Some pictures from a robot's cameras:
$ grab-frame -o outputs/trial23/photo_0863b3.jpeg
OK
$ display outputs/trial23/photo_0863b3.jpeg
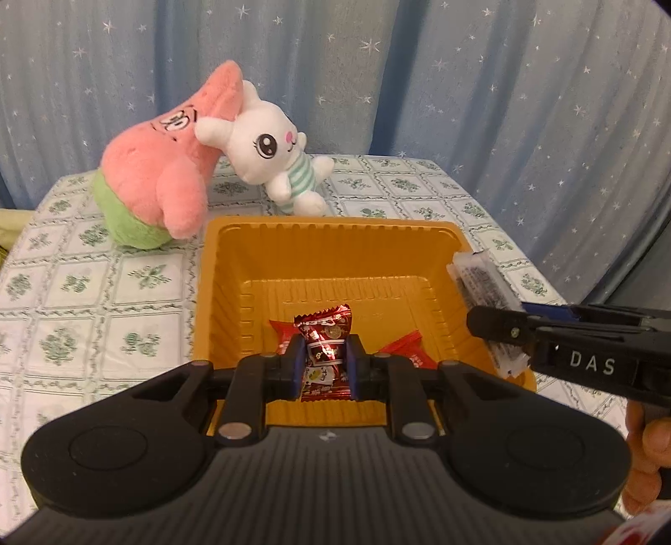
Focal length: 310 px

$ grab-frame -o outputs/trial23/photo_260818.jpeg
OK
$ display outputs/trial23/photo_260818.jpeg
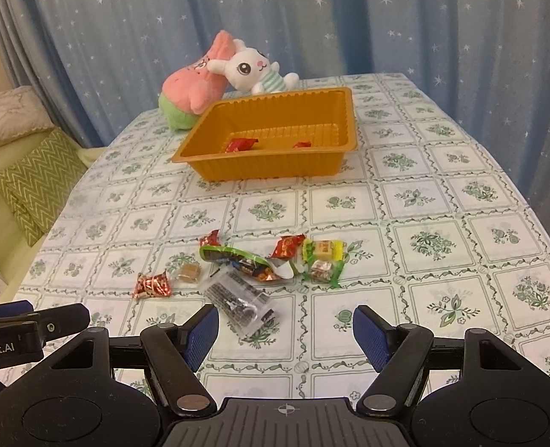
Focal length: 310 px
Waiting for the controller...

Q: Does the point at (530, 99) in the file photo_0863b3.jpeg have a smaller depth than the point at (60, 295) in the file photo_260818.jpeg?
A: no
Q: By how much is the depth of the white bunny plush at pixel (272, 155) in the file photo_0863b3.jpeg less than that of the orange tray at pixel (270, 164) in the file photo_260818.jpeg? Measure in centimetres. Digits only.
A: 11.0
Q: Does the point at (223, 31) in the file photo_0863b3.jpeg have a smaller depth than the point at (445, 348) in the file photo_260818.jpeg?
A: no
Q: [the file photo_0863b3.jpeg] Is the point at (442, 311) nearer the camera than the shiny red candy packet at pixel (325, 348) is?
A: no
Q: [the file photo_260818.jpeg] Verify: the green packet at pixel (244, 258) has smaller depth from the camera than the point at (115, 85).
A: yes
